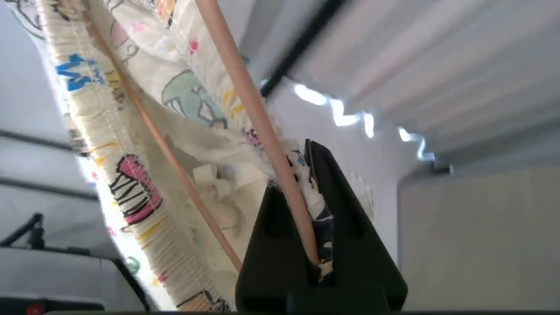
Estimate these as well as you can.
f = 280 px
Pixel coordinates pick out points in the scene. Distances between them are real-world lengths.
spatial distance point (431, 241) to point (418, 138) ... 590 mm
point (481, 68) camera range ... 959 mm
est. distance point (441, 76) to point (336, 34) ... 426 mm
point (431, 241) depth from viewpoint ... 1211 mm
